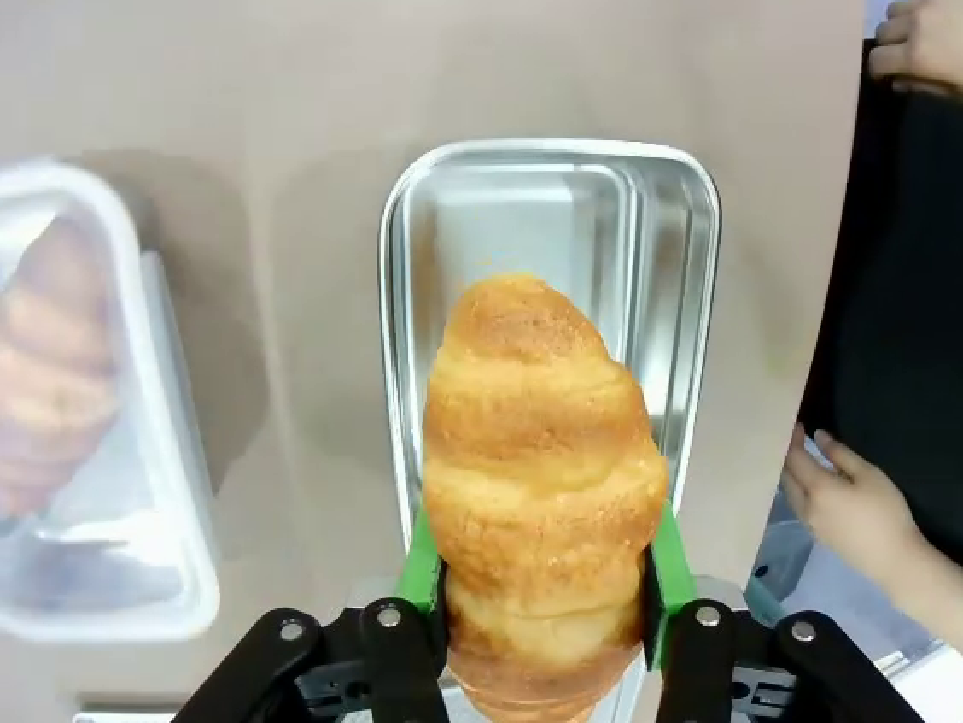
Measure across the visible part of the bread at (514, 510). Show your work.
Real span ~ 4.6 cm
Edges: (422, 509), (661, 514)
Apparent span = sqrt((661 - 422)**2 + (514 - 509)**2) = 239 px
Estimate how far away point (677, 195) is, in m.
0.239
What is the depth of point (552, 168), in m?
0.251
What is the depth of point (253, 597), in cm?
28.7
